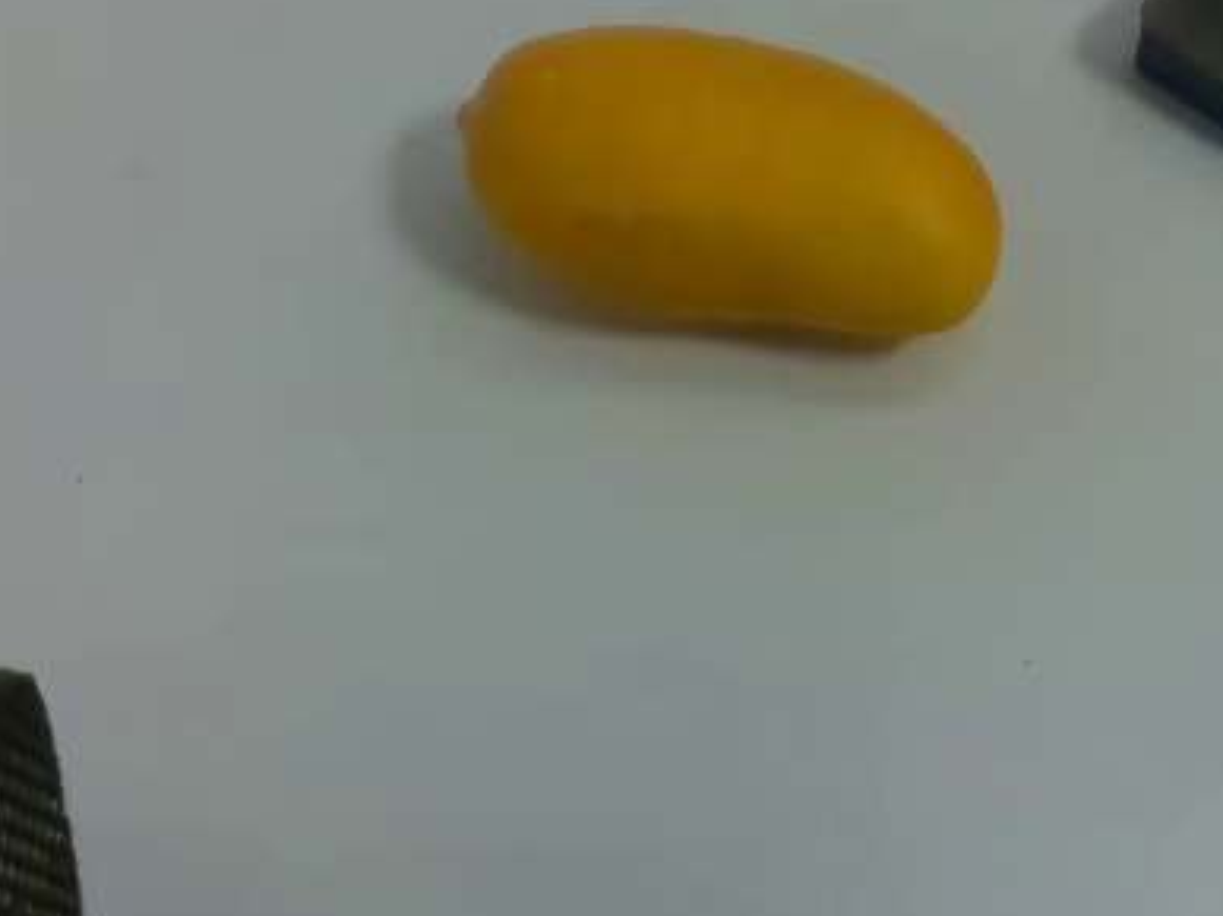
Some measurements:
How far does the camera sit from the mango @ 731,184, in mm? It's 292 mm away.
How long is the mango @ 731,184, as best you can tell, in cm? around 8.6 cm
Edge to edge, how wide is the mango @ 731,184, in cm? It's about 4.8 cm across.
